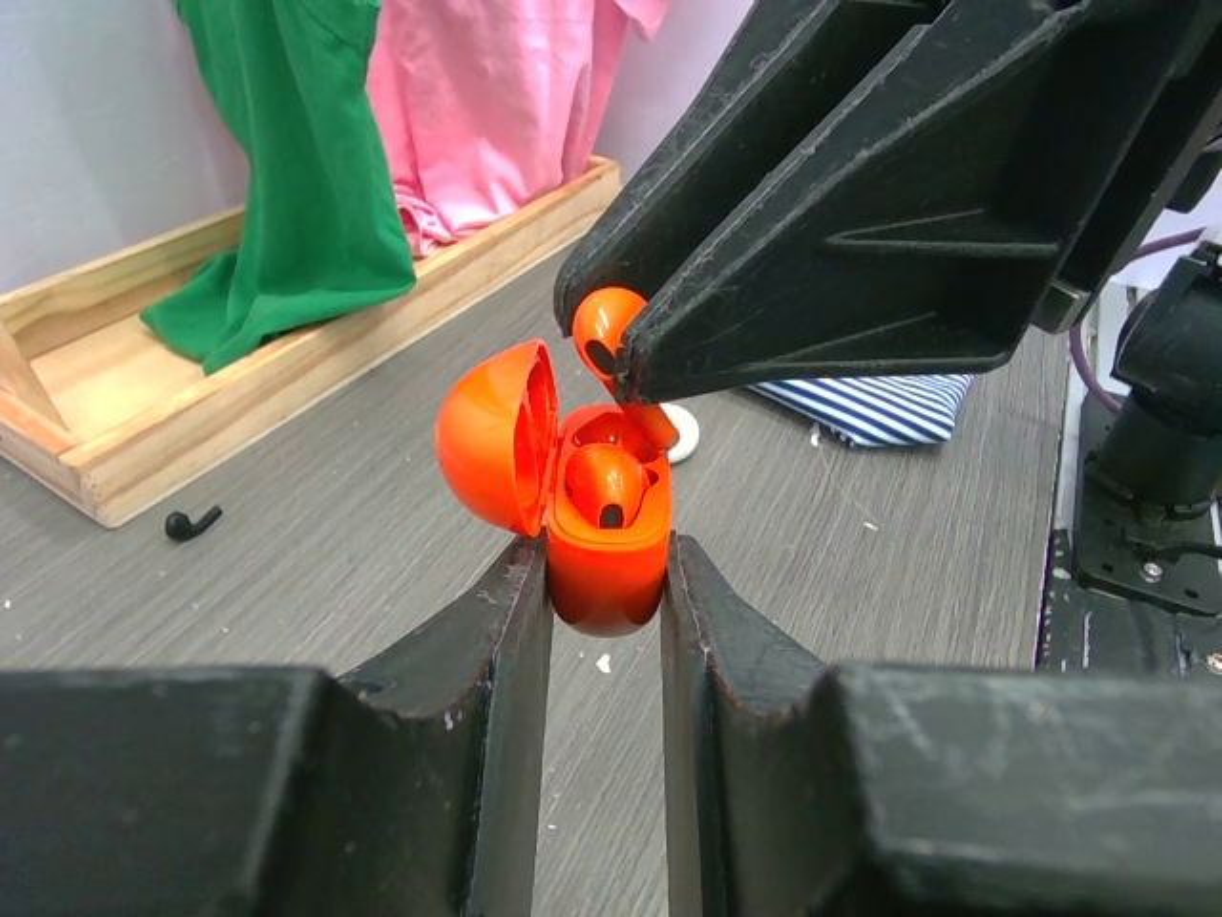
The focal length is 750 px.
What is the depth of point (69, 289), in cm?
56.7
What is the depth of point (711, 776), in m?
0.07
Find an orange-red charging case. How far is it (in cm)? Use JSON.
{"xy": [587, 478], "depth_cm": 12.0}
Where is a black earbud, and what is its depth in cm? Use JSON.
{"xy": [180, 530], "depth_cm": 42.6}
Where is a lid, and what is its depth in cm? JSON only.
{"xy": [499, 419], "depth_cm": 11.4}
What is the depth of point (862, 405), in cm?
49.6
